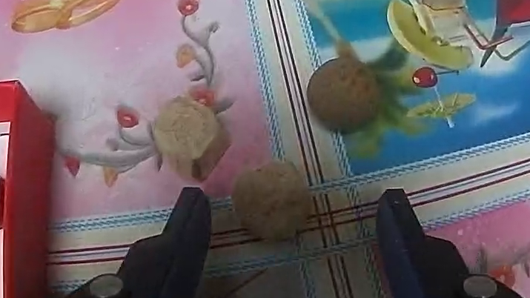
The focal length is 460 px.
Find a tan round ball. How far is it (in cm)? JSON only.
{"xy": [272, 198], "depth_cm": 12.0}
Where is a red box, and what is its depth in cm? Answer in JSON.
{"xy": [31, 172], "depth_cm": 11.8}
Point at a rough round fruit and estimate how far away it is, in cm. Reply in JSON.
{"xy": [342, 90], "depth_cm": 13.3}
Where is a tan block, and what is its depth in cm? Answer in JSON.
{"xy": [192, 136], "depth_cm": 13.1}
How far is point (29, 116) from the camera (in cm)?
12.3
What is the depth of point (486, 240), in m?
0.123
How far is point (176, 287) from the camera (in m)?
0.083
